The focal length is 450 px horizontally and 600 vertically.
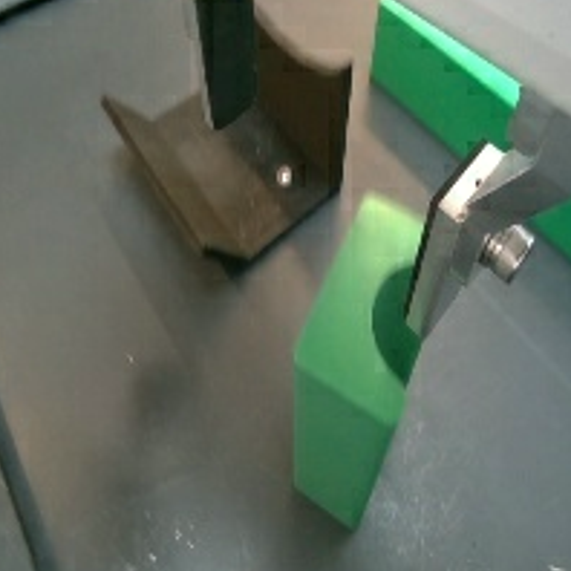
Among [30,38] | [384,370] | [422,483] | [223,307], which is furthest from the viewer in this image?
[30,38]

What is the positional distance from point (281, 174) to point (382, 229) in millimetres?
145

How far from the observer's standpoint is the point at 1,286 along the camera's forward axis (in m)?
0.272

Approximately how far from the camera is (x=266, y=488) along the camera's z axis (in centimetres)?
22.0

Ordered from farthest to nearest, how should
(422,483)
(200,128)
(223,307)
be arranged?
1. (200,128)
2. (223,307)
3. (422,483)

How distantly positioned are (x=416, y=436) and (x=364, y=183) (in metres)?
0.134

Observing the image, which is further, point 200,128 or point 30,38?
point 30,38

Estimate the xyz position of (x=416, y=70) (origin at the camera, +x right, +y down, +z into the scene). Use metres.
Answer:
(0.092, -0.113, 0.310)

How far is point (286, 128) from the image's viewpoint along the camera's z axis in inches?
12.21

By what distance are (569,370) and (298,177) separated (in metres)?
0.181

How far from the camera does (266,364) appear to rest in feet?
0.813

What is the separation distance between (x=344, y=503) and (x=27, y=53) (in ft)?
1.193

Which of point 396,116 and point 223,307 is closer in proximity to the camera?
point 223,307

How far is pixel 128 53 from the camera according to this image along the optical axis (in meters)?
0.368

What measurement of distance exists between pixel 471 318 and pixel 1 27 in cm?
41.4

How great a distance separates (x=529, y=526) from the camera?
210 mm

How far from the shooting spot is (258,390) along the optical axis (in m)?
0.242

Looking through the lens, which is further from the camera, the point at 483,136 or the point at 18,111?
the point at 18,111

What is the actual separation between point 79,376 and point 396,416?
18.6 cm

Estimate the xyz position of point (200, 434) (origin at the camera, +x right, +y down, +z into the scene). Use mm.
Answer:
(-43, 57, 232)

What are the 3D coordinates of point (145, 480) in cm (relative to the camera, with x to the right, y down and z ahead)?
(-6.9, 7.2, 22.3)

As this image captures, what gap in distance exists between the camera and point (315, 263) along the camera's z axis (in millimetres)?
276

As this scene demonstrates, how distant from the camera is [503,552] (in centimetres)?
20.5
